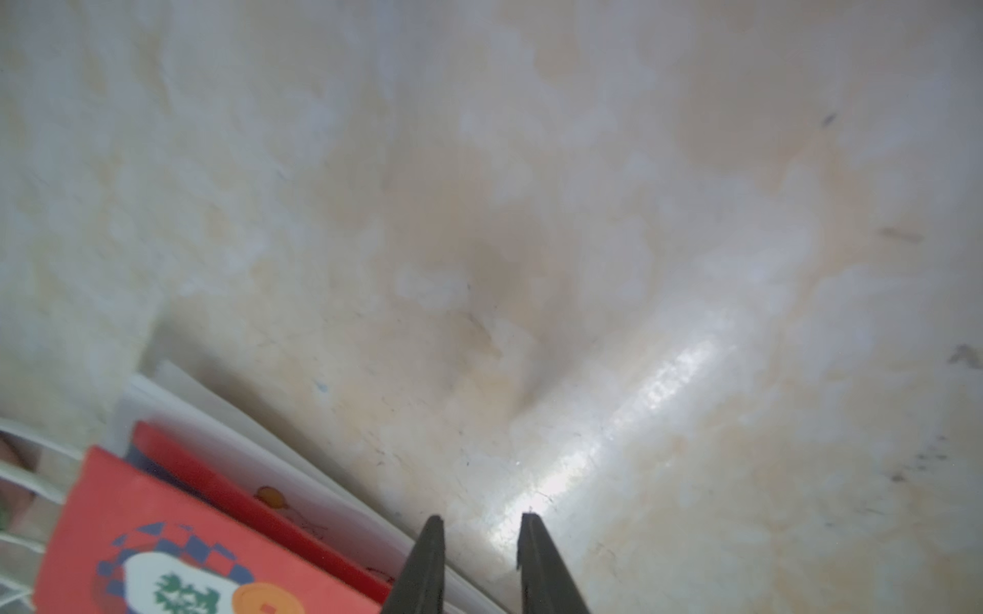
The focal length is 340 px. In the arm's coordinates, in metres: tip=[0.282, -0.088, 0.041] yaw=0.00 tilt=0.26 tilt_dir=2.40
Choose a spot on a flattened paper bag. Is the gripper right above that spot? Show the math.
Flattened paper bag: at (159, 504)
Spot straight below the gripper: (502, 458)
Offset right in the image ≈ -0.101 m
Offset up in the image ≈ -0.003 m
Image right, in the arm's axes = (cos(yaw), sin(yaw)) = (cos(0.00), sin(0.00)) = (1.000, 0.000)
Image up, in the arm's axes = (-sin(yaw), cos(yaw)) = (0.000, 1.000)
Move = offset right * image right + offset up * image up = -0.101 * (1.000, 0.000) + (-0.003) * (0.000, 1.000) = (-0.101, -0.003) m
New position = tip + move = (0.282, -0.088) + (-0.101, -0.003) = (0.181, -0.091) m
Distance to move = sqrt((-0.101)^2 + (-0.003)^2) = 0.101 m
Lined up (within 0.02 m)? 0.101 >= 0.02, so no
